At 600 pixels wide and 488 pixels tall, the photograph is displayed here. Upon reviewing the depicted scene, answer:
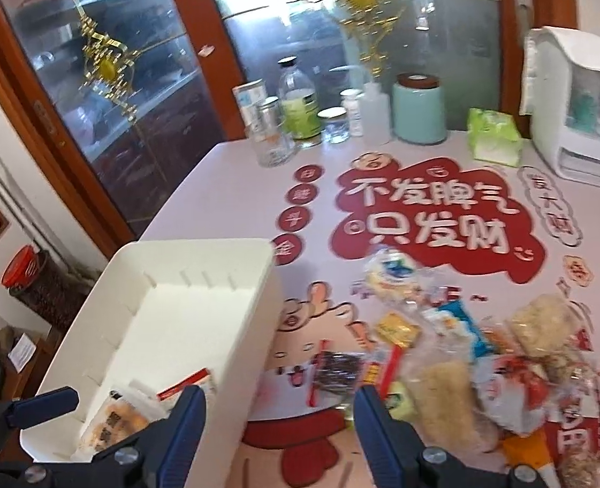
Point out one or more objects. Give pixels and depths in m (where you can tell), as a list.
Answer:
- green tissue pack (495, 136): 0.503 m
- red strip (200, 377)
- white bin (251, 280)
- teal canister (420, 109): 0.562 m
- white appliance (594, 109)
- orange-filled packet (115, 422): 0.260 m

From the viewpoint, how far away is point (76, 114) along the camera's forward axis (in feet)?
2.760

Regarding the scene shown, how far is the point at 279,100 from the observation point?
64.6 cm

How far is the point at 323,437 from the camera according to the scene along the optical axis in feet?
0.867

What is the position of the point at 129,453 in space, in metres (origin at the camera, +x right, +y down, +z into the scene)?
(-0.044, 0.052, 0.062)

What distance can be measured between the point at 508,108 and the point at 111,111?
1.060 m

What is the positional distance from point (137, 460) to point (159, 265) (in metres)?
0.399

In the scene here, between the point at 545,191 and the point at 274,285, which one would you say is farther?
the point at 545,191

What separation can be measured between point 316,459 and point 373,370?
0.099 meters

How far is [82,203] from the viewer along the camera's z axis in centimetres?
105.2

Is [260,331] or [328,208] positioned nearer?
[260,331]

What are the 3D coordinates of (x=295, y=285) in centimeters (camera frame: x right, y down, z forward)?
(-0.6, 5.2, 40.8)

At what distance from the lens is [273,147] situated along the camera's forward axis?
2.089 feet

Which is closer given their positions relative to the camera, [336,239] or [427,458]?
[427,458]

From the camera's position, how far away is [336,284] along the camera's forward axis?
15.61 inches

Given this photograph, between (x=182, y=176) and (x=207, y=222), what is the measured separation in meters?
0.518

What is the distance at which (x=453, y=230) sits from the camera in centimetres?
42.7

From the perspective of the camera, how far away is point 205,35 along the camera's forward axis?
24.08 inches
